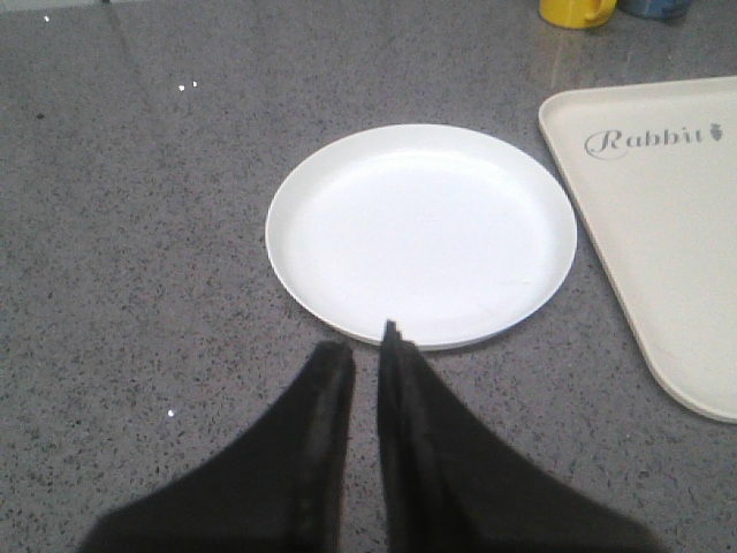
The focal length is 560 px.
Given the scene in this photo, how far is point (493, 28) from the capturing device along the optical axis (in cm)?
53.8

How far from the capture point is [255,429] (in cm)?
8.3

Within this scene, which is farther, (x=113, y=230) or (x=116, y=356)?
(x=113, y=230)

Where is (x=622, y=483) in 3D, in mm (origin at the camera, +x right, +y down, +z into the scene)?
(112, 103, 252)

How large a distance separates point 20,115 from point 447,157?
0.369 m

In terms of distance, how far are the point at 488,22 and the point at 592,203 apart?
0.854 feet

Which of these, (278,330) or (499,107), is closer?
(278,330)

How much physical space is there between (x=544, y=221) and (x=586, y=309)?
65 mm

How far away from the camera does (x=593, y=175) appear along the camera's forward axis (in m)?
0.385

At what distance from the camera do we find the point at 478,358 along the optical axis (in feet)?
0.984

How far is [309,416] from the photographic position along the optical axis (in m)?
0.086

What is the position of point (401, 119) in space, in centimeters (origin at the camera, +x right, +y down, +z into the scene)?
(2.5, -10.5, 45.0)

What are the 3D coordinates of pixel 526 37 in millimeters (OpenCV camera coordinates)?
(144, -196, 521)

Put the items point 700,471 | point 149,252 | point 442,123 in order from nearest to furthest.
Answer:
point 700,471 → point 149,252 → point 442,123

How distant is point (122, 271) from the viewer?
0.358 meters

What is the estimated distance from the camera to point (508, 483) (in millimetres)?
69

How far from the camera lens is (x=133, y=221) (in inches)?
15.30

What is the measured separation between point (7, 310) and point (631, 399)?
35.4 cm

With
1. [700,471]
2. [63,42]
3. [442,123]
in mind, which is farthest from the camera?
[63,42]

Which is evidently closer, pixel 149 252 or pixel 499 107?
pixel 149 252

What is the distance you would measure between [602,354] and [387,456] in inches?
8.92

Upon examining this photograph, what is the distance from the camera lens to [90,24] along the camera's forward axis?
1.967ft
